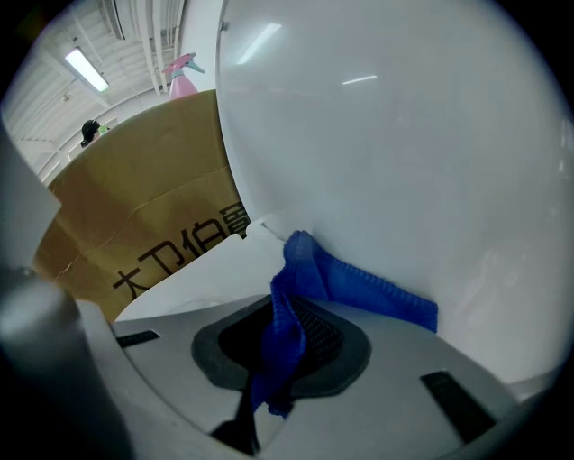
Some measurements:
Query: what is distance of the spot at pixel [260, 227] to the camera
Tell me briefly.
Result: That's 8.0 in.
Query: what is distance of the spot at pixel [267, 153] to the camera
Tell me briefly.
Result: That's 4.3 in.
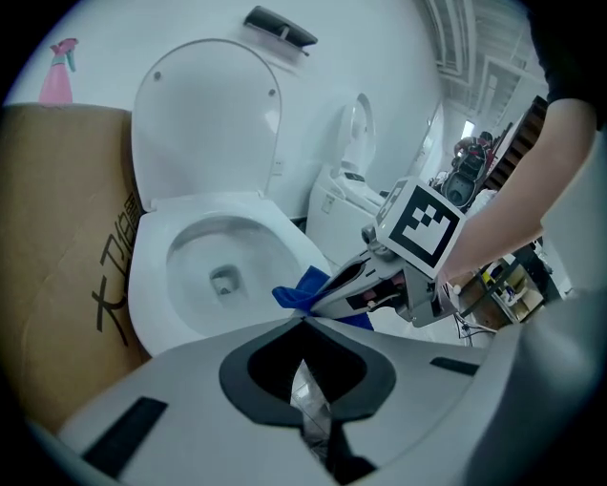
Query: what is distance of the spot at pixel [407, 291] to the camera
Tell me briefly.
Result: That's 4.4 in.
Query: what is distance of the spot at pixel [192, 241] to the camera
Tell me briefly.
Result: That's 13.6 in.
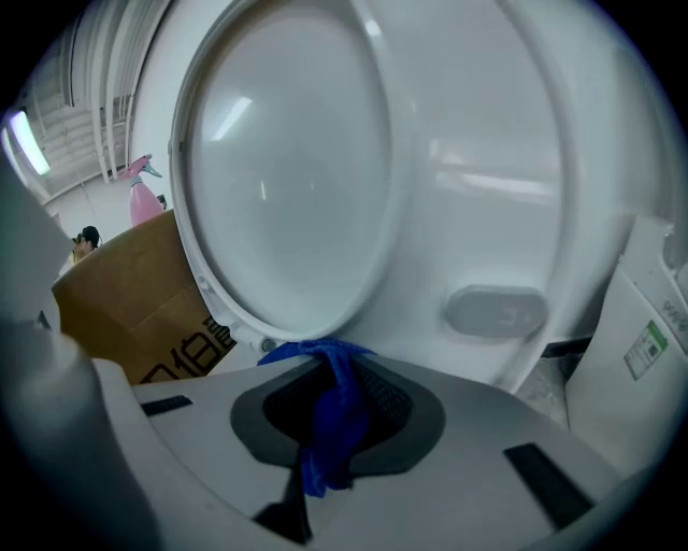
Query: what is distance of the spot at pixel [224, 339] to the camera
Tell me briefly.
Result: That's 10.4 in.
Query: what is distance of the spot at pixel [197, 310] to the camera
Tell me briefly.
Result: That's 9.0 in.
